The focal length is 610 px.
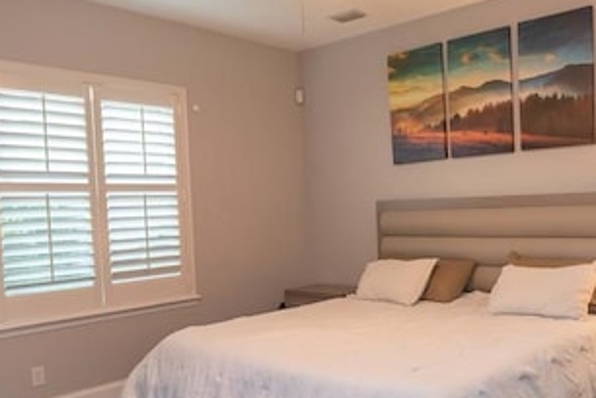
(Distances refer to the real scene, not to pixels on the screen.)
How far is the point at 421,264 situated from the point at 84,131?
2.46 meters

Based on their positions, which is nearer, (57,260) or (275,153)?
(57,260)

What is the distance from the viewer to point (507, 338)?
283 cm

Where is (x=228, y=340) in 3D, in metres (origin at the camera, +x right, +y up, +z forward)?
(-0.33, -0.71, 3.15)

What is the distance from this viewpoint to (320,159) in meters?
5.71

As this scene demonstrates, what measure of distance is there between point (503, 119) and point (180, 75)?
2474 mm

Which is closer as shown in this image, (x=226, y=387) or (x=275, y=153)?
(x=226, y=387)

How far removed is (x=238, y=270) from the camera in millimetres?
5297

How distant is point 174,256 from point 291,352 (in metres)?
2.23

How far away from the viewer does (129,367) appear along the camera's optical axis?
465cm

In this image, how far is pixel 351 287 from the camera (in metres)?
5.19

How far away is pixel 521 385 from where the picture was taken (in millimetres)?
2420

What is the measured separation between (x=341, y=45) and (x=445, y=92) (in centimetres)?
122

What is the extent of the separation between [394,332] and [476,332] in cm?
44

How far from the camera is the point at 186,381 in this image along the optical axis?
312 centimetres

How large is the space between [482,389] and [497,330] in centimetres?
85

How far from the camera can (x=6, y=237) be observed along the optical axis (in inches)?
165

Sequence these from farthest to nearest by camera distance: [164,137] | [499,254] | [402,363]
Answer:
1. [164,137]
2. [499,254]
3. [402,363]

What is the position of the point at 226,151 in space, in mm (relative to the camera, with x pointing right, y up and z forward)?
(-545, 382, 5263)

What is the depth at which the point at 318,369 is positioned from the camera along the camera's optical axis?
260cm

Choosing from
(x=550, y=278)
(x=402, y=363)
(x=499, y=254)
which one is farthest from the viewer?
(x=499, y=254)

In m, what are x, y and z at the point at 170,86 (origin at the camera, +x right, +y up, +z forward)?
(-0.91, 0.83, 4.92)

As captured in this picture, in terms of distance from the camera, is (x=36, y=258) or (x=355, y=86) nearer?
(x=36, y=258)
